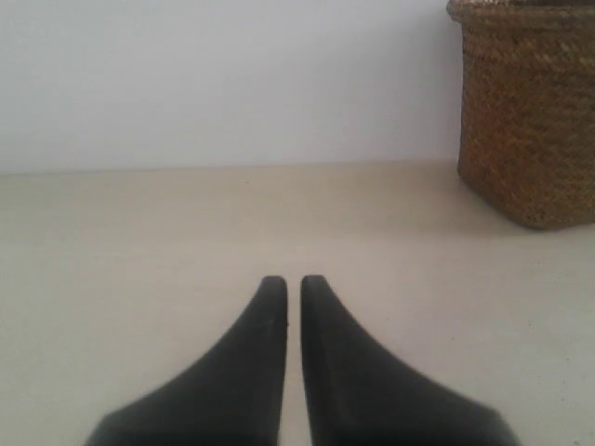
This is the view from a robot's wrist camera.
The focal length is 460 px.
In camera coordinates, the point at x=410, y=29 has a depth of 59.6 centimetres.
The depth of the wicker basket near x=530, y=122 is 44.9 centimetres.
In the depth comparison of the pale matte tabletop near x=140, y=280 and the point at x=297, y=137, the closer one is the pale matte tabletop near x=140, y=280.
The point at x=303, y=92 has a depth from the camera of 64.2 centimetres.
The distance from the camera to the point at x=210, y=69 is 63.1 centimetres.
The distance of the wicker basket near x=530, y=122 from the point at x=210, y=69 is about 40.4 centimetres.
